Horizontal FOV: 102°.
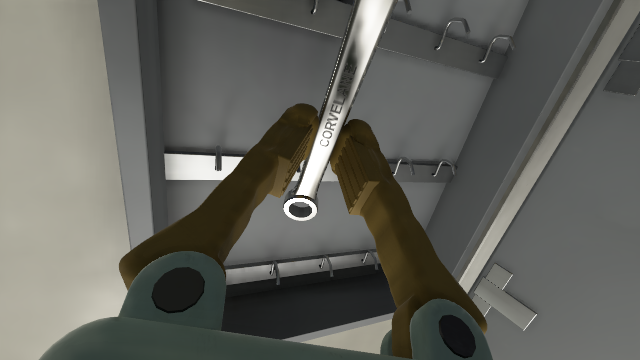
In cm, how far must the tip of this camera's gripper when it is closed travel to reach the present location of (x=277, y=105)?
7.2

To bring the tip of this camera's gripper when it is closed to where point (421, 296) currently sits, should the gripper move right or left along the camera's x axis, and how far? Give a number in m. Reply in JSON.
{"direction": "right", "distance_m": 0.026}

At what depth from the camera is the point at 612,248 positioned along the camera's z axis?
18.4cm

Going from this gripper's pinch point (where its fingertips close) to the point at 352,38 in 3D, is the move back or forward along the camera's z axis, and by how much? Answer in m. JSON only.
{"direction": "back", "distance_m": 0.033}

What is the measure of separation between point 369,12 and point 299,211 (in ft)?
0.376

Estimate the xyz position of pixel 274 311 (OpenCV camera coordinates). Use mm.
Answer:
(-44, 128, 255)

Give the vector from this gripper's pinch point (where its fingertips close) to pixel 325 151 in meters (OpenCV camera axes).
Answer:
(0.000, 0.007, 0.001)

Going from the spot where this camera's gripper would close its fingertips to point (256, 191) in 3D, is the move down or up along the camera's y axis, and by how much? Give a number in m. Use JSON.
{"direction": "down", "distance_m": 0.026}

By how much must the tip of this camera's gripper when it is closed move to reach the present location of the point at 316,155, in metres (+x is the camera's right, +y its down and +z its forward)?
(-0.004, 0.009, 0.003)

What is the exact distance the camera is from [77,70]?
155 mm

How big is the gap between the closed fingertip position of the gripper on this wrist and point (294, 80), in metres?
0.073

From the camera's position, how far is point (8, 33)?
0.456 feet

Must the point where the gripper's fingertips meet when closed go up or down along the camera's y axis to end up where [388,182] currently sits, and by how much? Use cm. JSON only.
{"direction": "down", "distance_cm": 2.3}

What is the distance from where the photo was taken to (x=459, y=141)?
274mm

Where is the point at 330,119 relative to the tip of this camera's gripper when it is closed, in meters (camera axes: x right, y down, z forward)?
(0.002, -0.006, -0.011)

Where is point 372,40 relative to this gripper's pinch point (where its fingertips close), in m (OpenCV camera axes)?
(0.018, -0.032, -0.033)

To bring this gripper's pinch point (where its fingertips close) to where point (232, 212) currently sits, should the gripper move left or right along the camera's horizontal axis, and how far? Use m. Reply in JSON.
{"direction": "left", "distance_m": 0.027}

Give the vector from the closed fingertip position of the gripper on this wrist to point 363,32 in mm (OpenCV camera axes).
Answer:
(14, -34, -35)
